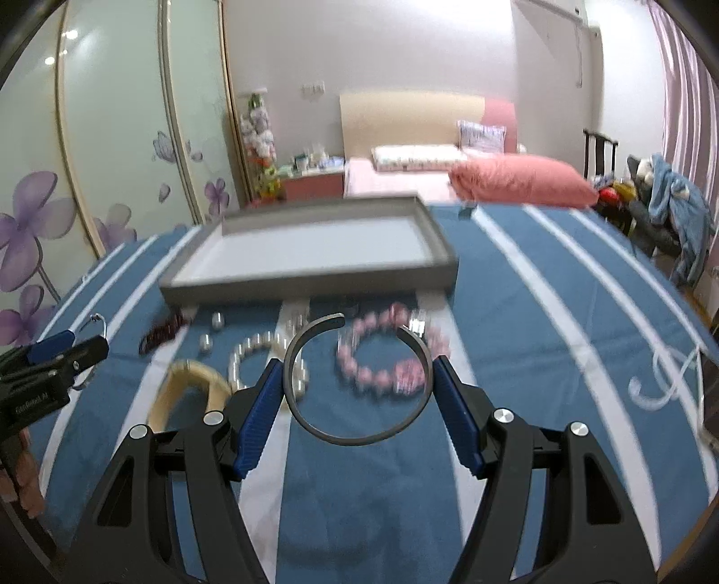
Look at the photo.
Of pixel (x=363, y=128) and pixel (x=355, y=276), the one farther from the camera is pixel (x=363, y=128).
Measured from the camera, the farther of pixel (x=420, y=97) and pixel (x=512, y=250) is pixel (x=420, y=97).
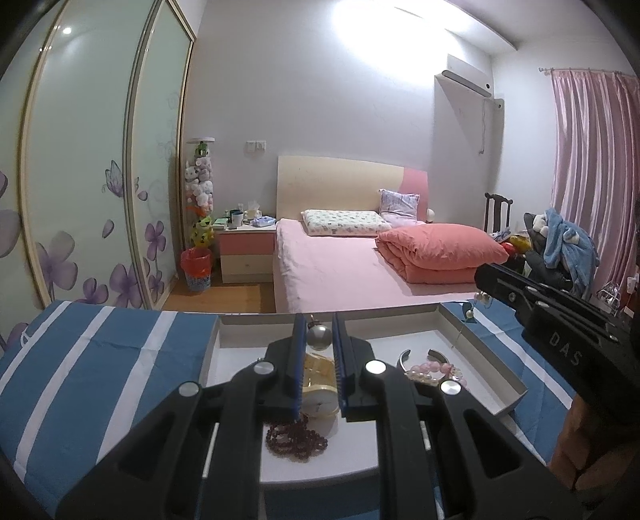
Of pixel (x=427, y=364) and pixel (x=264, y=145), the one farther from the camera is pixel (x=264, y=145).
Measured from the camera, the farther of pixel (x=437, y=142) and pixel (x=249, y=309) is pixel (x=437, y=142).
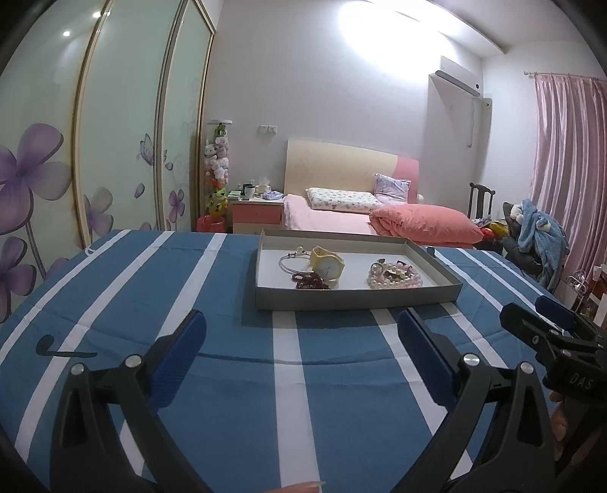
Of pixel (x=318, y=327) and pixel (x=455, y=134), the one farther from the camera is pixel (x=455, y=134).
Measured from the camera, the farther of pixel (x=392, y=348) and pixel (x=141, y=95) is pixel (x=141, y=95).
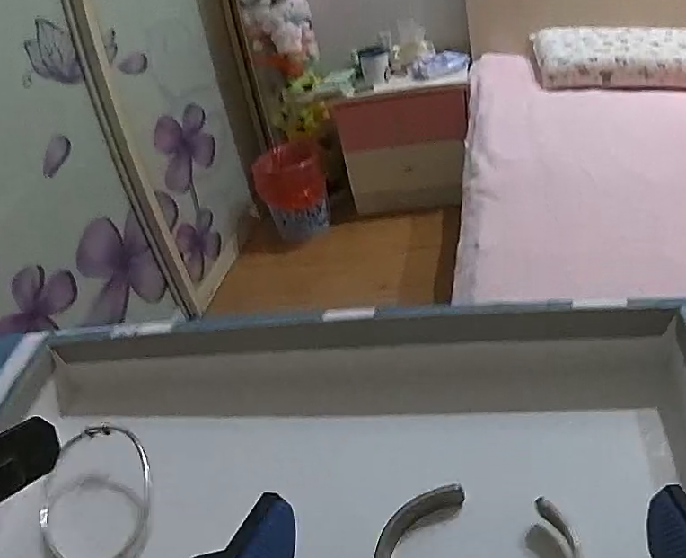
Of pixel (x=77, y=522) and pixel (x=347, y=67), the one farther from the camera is pixel (x=347, y=67).
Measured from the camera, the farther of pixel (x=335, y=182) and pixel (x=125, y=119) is pixel (x=335, y=182).
